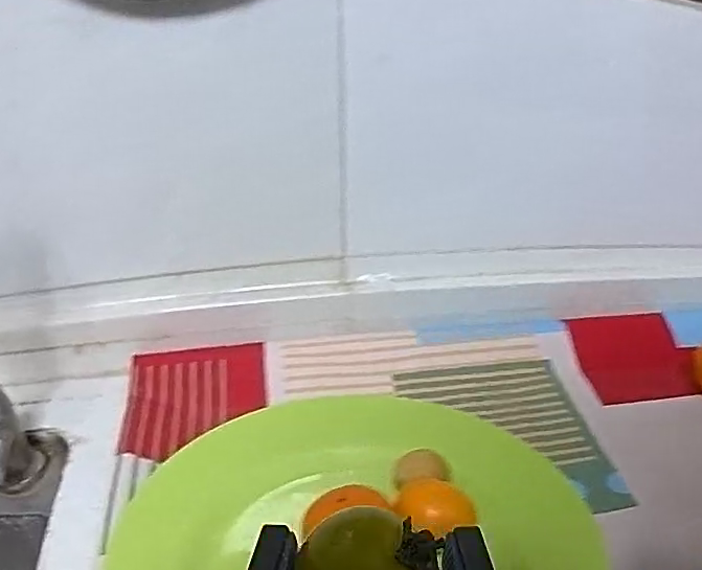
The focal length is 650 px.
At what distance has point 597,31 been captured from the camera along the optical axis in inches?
14.98

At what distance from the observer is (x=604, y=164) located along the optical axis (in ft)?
1.392

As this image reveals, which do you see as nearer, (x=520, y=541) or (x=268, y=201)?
(x=520, y=541)

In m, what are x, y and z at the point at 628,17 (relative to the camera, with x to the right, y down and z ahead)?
(0.181, -0.185, 0.377)

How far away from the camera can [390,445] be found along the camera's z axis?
1.091ft

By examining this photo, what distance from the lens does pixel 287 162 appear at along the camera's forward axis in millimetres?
397

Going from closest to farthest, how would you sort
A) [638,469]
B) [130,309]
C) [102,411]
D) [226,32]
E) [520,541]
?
[520,541], [638,469], [226,32], [102,411], [130,309]

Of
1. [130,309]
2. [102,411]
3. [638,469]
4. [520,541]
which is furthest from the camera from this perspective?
[130,309]

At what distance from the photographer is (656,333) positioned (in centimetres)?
43.5

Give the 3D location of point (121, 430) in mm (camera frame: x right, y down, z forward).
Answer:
(-132, 80, 346)

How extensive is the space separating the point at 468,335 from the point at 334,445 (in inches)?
5.61

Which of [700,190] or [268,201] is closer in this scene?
[268,201]

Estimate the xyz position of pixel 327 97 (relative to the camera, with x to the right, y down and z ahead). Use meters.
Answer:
(-0.014, -0.115, 0.382)

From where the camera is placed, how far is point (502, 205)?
0.430 metres

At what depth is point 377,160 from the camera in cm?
40.5

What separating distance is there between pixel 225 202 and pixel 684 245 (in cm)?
34.9

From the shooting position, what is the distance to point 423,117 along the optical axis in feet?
1.296

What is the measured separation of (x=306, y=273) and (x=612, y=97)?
0.242 meters

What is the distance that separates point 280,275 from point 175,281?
0.071 metres

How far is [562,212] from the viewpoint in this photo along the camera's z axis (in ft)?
1.439

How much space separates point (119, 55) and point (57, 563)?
283 mm

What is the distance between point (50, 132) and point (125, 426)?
0.613 ft

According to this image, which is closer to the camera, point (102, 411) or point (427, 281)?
point (102, 411)
